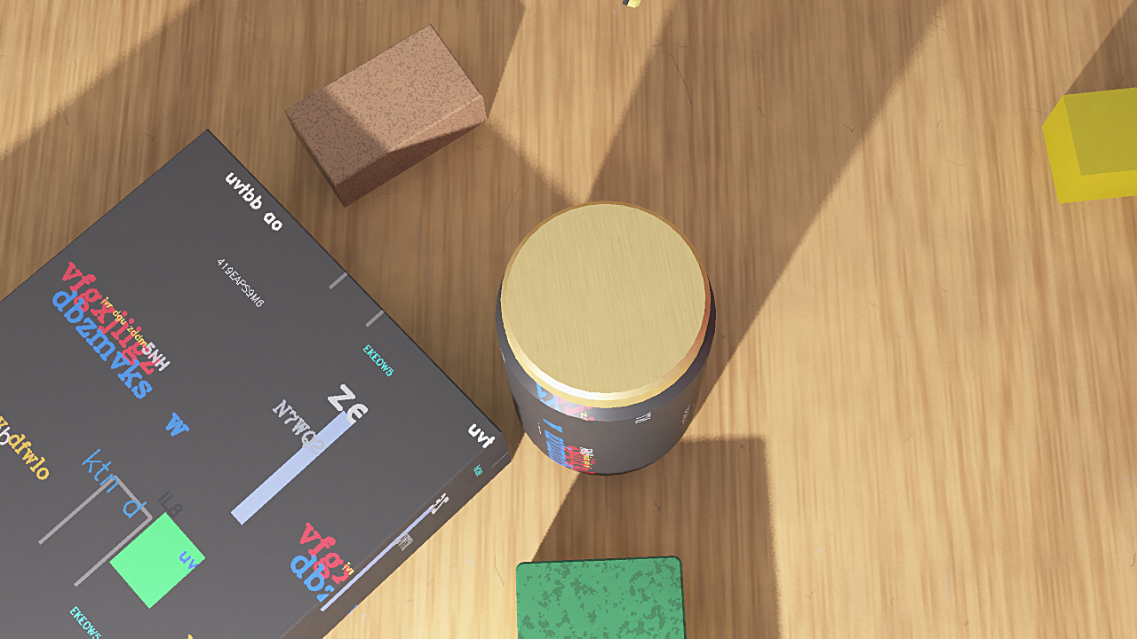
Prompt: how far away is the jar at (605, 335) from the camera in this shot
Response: 510 millimeters

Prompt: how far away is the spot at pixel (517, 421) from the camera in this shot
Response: 631 millimeters

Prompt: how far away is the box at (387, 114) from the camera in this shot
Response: 645 millimeters

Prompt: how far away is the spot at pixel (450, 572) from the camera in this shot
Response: 612 millimeters

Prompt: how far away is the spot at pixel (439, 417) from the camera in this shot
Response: 573 millimeters

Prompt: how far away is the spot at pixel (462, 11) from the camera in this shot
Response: 690 millimeters

